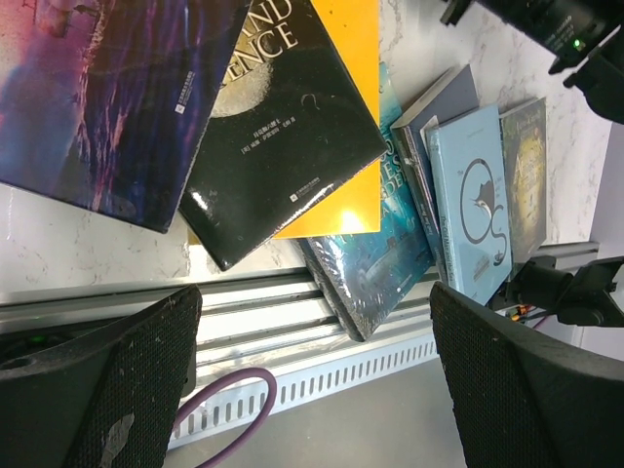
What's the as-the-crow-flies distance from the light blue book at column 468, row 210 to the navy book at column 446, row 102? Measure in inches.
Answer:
4.3 inches
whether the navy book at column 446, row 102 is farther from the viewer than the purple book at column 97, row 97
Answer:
yes
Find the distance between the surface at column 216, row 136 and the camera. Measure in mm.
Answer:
239 millimetres
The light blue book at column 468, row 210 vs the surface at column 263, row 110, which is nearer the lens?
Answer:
the surface at column 263, row 110
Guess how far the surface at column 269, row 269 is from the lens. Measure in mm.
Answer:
337 millimetres
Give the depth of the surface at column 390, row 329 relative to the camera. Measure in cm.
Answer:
43.8 centimetres
